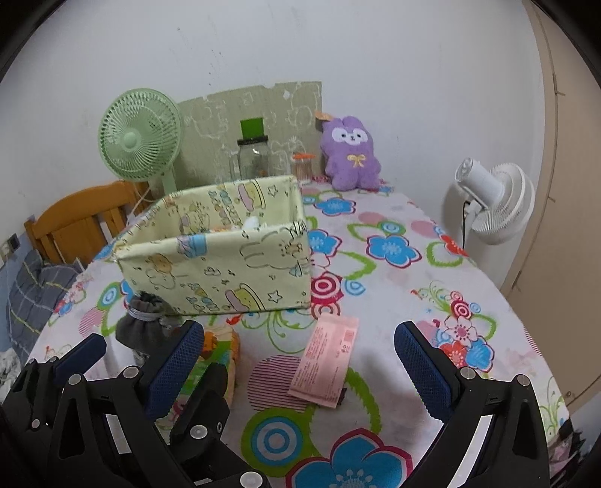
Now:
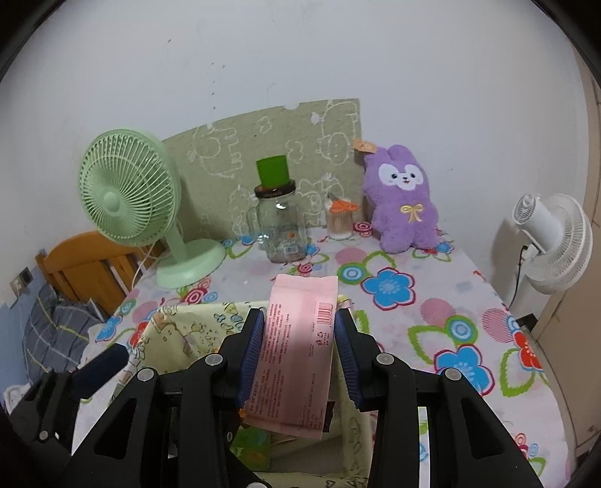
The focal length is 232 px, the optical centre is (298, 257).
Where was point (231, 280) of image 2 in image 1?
hidden
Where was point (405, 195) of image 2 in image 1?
[351, 148]
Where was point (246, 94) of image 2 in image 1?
[236, 75]
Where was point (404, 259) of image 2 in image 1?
[350, 193]
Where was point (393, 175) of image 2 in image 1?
[343, 135]
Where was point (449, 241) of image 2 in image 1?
[390, 187]
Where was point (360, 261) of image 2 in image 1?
[315, 194]
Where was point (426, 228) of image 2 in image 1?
[367, 172]
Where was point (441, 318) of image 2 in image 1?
[374, 221]
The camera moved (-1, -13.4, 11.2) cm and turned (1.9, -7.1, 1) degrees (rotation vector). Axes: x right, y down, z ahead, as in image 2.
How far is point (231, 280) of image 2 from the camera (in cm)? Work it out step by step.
In image 1: hidden, so can't triangulate
Depth by eye ≈ 40.9 cm
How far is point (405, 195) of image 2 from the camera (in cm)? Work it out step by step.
In image 1: (351, 148)
Lens distortion: too large to triangulate
Depth by eye ≈ 37.0 cm
